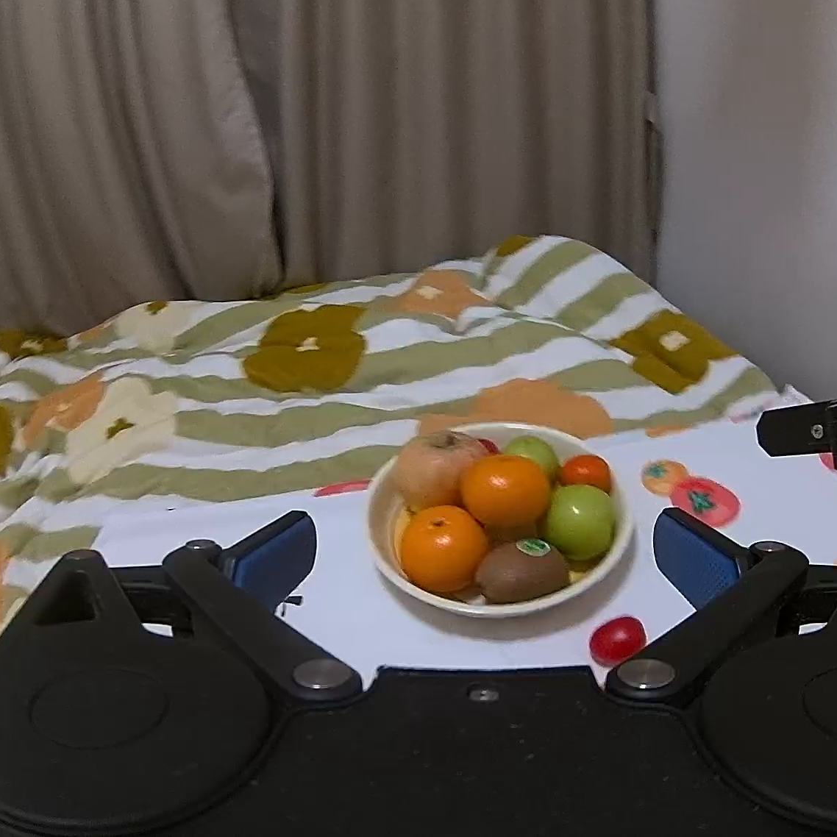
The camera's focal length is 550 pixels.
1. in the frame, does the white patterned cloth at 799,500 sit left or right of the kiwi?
right
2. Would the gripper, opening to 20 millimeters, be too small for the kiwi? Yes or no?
yes
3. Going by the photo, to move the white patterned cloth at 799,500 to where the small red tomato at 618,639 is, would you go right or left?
left
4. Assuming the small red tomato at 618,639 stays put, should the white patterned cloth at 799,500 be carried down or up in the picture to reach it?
down
